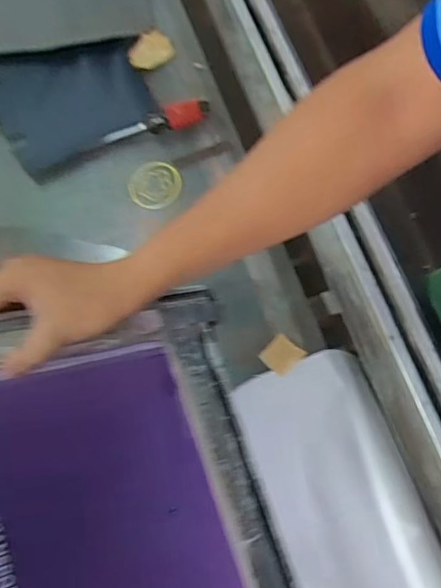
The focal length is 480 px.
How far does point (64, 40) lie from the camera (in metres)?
1.292

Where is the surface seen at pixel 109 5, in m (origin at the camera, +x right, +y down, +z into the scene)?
(-0.214, -0.611, 1.227)

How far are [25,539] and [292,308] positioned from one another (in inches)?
16.95

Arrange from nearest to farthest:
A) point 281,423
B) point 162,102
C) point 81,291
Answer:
point 81,291 < point 281,423 < point 162,102

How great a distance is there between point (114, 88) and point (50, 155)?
6.04 inches

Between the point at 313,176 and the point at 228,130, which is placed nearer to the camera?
the point at 313,176

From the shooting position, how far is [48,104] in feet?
2.953

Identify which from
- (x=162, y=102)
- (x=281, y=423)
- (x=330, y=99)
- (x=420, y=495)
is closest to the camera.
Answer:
(x=330, y=99)

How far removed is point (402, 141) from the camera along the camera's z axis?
340 millimetres

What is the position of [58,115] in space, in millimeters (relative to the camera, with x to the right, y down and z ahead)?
(-243, -274, 895)

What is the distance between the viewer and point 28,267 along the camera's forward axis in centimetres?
39.9

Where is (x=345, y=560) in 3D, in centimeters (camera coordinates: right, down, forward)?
(16.0, 34.1, 54.2)

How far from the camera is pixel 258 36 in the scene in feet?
2.712

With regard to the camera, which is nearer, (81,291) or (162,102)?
(81,291)

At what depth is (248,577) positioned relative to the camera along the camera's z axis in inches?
14.76

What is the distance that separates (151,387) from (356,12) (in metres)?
1.636

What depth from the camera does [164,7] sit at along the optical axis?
0.889 m

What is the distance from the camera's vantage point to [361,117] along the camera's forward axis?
334 millimetres

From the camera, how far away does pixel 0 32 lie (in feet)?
4.131

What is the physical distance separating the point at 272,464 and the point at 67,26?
1120 mm

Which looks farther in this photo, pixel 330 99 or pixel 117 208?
pixel 117 208

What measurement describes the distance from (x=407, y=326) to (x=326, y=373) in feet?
0.424

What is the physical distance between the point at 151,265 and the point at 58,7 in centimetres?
104.9
